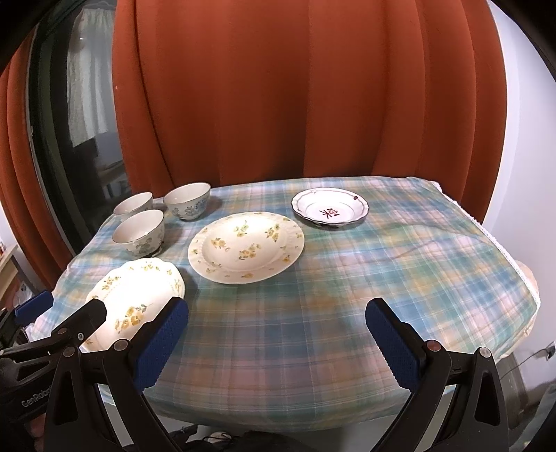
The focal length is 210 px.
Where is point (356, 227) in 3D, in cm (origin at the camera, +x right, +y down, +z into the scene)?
(17.4, -2.4, 44.3)

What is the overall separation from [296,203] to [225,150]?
0.29 meters

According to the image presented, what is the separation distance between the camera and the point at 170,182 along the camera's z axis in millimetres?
632

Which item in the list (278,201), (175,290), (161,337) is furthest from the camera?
(278,201)

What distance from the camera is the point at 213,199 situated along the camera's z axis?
60.5 cm

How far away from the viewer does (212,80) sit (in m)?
0.45

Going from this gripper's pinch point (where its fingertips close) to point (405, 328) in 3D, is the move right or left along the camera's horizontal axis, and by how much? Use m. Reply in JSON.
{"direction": "right", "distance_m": 0.053}

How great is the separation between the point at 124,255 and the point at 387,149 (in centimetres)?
80.6

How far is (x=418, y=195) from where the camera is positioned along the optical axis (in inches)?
22.06

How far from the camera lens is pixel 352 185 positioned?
2.018ft

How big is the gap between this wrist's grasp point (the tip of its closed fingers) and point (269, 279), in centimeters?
21.6

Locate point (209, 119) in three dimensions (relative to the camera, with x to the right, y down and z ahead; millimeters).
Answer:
(-189, -341, 524)

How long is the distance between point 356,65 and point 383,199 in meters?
0.40

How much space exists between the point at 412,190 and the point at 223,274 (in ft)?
2.09

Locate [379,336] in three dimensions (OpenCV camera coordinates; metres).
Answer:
(0.049, 0.046, 0.084)

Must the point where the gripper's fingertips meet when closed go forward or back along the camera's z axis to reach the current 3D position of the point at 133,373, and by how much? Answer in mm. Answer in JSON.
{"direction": "back", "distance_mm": 79}

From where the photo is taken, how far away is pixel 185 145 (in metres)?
0.57

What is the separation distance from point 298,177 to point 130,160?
1.927 feet

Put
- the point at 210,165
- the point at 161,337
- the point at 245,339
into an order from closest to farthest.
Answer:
the point at 161,337 → the point at 245,339 → the point at 210,165

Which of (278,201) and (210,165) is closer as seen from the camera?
(278,201)

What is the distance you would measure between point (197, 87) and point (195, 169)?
26.0 centimetres

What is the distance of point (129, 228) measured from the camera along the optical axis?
0.40m

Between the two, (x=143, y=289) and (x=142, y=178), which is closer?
(x=143, y=289)

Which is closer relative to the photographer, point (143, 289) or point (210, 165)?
point (143, 289)

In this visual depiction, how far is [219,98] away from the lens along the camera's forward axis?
0.49 meters

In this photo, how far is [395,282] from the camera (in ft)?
1.01

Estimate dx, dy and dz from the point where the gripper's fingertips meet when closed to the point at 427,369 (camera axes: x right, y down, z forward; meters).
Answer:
(0.051, 0.009, -0.079)
